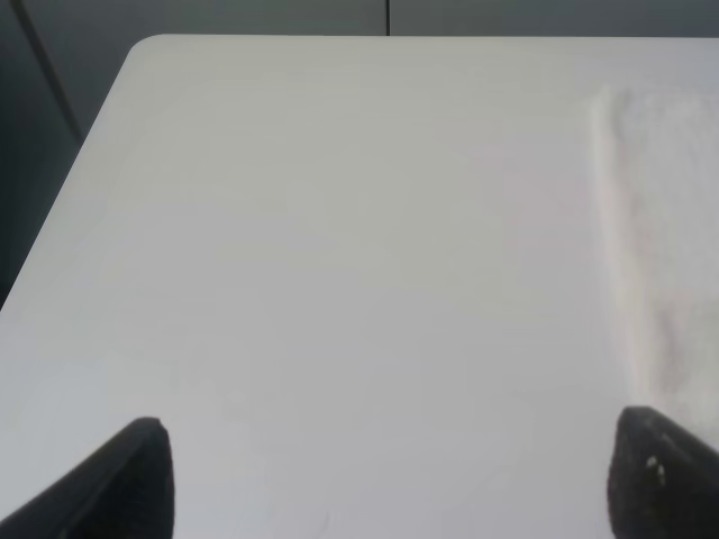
Q: How far into the scene is pixel column 493, row 275, counting from the camera? (in meters)
A: around 0.467 metres
Q: Q: distance between pixel column 572, row 506 and pixel column 636, row 29? (in meters)
A: around 0.525 metres
Q: Give me the range from the camera to pixel column 153, row 440. (in meters)
A: around 0.104 metres
Q: Depth to pixel column 636, row 29, please. (in meters)
A: around 0.700 metres
Q: Where along the depth axis is pixel column 572, row 506, counting from the camera? (in meters)
A: around 0.364 metres
